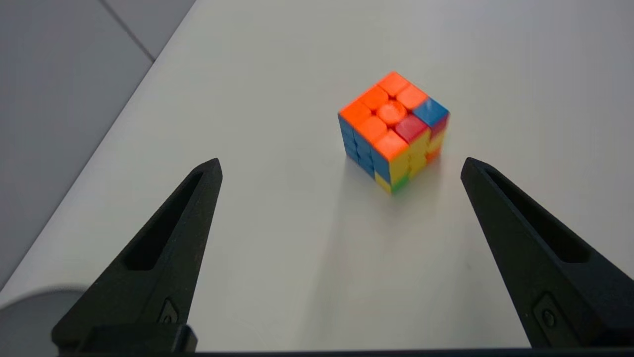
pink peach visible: no
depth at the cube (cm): 21.4
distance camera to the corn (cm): no corn in view
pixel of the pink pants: not in this picture
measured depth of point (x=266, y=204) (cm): 27.8
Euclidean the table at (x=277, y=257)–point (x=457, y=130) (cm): 18.2
